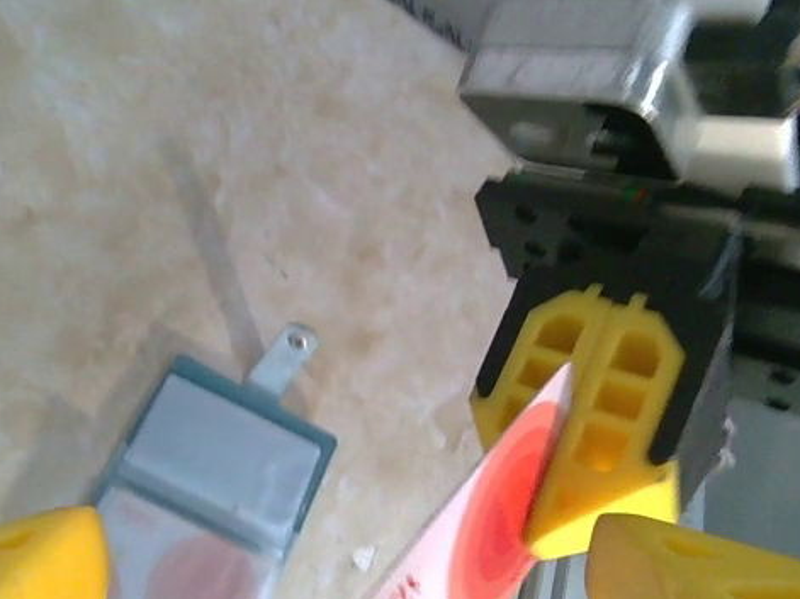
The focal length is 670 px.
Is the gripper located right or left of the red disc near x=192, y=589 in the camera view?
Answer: right
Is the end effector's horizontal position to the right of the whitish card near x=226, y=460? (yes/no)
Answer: yes
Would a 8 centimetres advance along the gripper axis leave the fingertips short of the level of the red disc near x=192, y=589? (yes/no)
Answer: yes
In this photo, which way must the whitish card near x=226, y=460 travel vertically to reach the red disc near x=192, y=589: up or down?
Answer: down
